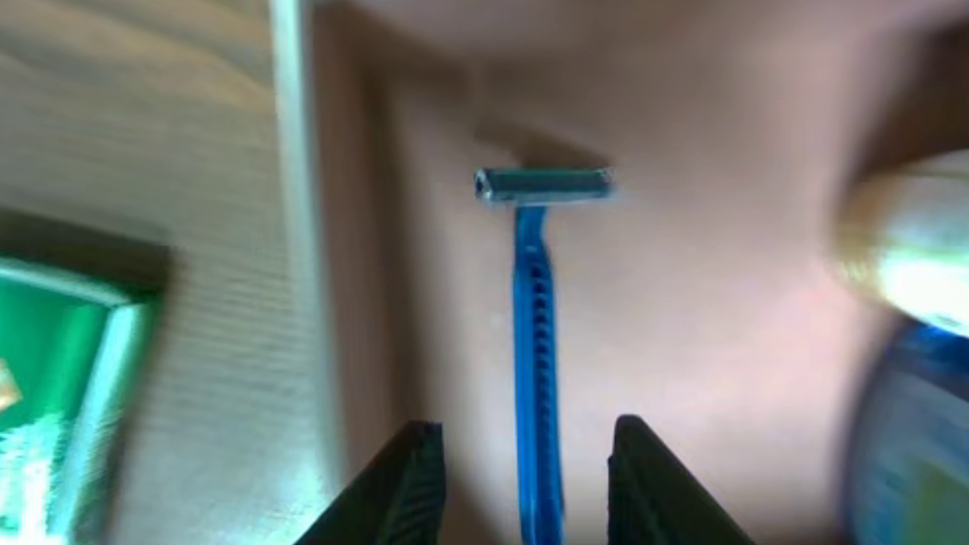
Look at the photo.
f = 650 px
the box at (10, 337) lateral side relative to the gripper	left
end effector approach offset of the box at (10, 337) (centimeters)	5.7
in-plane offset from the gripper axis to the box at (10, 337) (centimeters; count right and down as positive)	-12.2, 2.2
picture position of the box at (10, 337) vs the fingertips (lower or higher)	higher
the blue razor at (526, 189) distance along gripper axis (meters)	0.104
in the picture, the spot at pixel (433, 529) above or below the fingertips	below
